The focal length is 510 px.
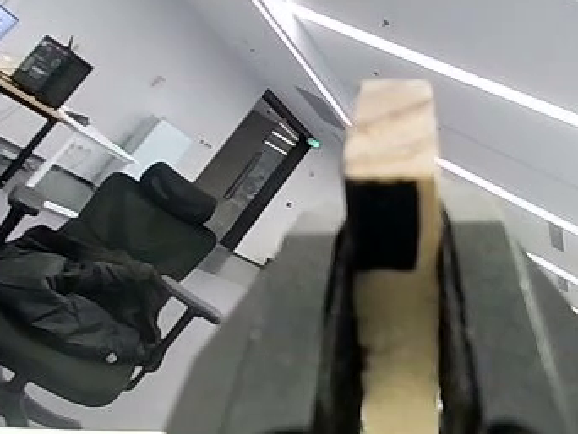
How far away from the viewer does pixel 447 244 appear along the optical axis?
0.228 ft

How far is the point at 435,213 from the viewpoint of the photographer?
0.067 meters

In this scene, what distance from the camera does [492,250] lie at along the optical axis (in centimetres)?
6.5

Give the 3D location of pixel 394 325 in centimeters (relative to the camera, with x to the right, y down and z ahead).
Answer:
(1.6, 1.7, 7.9)

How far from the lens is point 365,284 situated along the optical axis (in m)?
0.074

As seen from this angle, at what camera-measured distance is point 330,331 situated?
6.2 centimetres

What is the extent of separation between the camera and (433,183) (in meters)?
0.064

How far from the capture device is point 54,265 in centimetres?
147.6

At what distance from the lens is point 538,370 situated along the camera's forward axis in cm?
5.1

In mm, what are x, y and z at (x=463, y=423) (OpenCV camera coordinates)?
(19, 22, 54)

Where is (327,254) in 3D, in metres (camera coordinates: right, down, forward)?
(0.005, 0.005, 0.071)

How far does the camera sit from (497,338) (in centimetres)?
5.5
